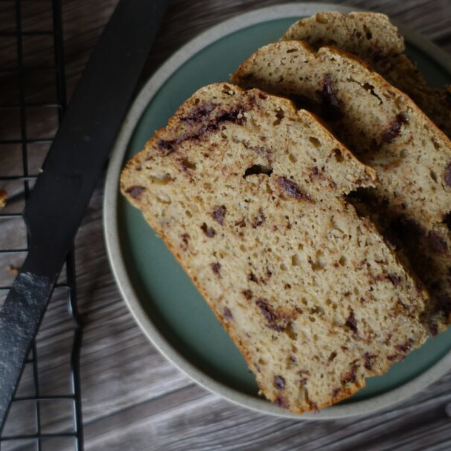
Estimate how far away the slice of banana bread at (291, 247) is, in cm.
43.8
